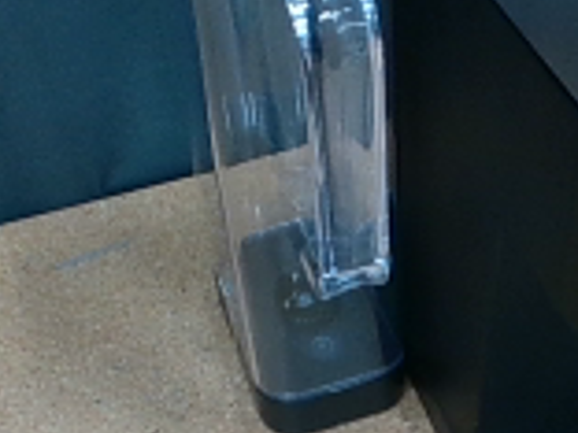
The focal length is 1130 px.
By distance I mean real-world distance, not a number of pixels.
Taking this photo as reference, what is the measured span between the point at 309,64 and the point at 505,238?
0.305 feet

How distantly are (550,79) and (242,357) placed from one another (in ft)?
0.92

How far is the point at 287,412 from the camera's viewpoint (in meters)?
0.55

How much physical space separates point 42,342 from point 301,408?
15.6 centimetres

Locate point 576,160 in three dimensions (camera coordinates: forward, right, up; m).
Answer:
(0.316, 0.081, 0.016)

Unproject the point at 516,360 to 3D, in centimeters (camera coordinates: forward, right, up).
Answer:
(45.9, 9.4, -5.9)

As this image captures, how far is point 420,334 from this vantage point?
20.82 inches

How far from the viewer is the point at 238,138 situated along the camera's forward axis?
0.43 meters

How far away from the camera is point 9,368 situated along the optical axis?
0.61 meters

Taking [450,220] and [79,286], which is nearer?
[450,220]

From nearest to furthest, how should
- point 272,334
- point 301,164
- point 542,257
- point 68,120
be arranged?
point 542,257 < point 301,164 < point 272,334 < point 68,120

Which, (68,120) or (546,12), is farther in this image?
(68,120)

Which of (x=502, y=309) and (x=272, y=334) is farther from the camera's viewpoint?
(x=272, y=334)

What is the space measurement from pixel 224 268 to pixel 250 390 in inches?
3.02

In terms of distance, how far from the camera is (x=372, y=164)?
397mm

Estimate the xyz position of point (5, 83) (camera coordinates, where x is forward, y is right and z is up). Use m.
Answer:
(0.651, -0.153, 0.072)

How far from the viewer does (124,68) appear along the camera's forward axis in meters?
0.67

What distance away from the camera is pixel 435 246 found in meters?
0.47

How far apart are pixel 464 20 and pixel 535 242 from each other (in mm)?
76

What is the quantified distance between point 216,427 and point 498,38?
0.955 feet

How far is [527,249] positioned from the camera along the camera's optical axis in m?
0.37

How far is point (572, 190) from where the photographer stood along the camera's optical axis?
12.69 inches

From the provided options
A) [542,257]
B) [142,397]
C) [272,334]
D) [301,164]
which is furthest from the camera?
[142,397]
